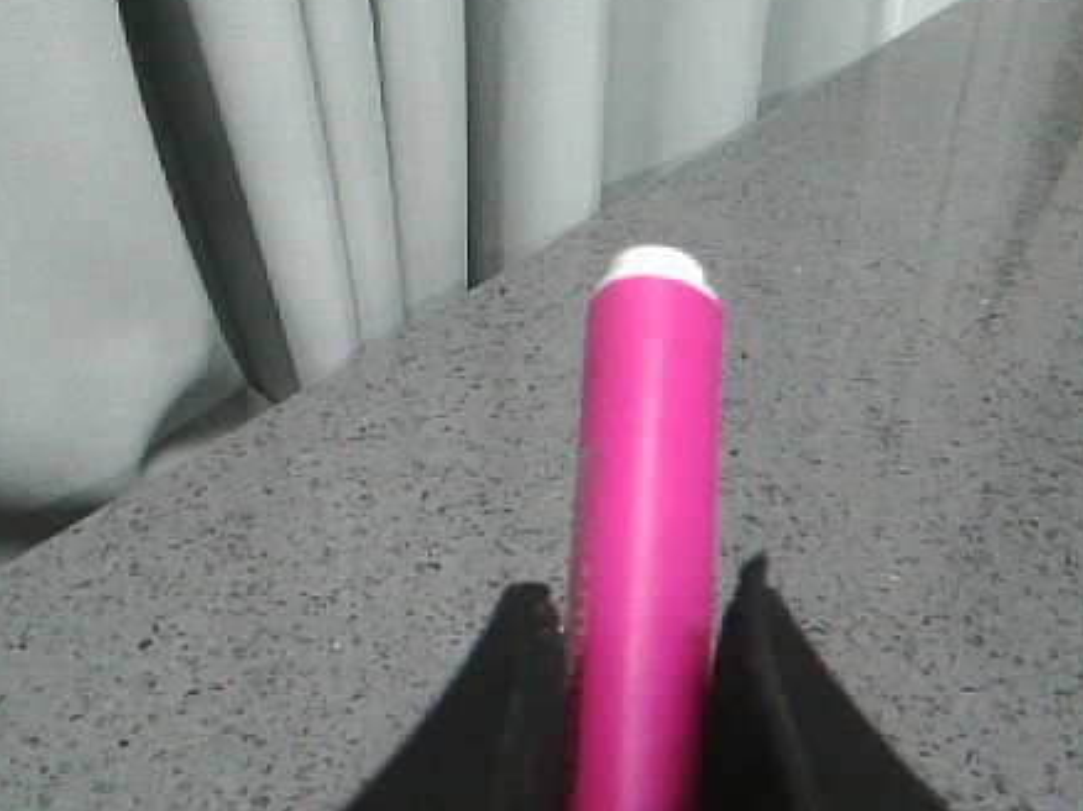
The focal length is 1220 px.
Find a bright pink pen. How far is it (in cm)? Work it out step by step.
Pixel: (639, 619)
Opposite edges: (569, 607), (709, 614)
Span in the image = sqrt((709 - 569)**2 + (614 - 607)**2) = 140 px
Real span ~ 1.2 cm
Distance from the camera = focal length * real span / span in the image = 1220 * 1.2 / 140 = 10.5 cm
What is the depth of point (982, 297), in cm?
41.2
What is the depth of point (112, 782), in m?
0.243
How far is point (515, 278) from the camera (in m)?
0.408
